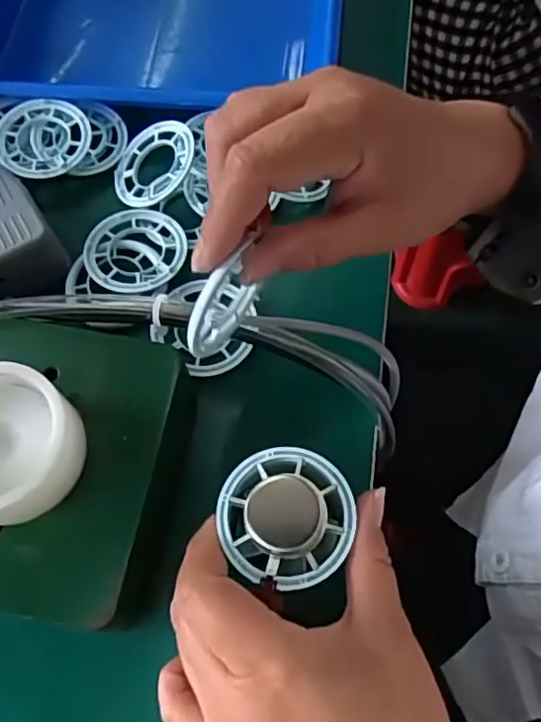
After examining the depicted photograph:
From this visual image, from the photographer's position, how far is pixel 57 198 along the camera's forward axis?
15.39 inches

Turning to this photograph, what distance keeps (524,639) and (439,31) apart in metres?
0.74

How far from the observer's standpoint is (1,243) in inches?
12.75

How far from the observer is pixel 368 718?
20.7 cm

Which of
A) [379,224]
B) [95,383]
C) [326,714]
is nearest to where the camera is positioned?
[326,714]

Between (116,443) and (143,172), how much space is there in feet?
0.62

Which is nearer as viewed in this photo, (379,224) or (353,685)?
(353,685)

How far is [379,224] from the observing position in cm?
23.1

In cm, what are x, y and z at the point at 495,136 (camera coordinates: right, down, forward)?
(9.3, -9.3, 25.5)

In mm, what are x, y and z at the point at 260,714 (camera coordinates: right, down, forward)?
(-3, 116, 207)

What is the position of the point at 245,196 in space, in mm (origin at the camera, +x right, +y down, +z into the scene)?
(-8, -55, 206)

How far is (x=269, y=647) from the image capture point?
211 mm

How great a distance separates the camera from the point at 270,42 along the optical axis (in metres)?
0.79

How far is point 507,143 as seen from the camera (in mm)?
256

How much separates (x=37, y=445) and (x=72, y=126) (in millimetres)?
221

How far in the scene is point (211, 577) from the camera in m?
0.22

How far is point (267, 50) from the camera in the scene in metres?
0.80

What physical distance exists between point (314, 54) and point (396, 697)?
2.601ft

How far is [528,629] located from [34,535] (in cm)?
23.3

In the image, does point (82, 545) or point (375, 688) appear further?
point (82, 545)

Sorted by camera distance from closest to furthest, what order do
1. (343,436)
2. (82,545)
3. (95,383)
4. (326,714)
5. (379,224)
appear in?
(326,714), (379,224), (82,545), (95,383), (343,436)

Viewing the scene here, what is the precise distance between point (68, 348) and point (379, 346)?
154 mm

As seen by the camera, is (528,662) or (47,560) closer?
(47,560)
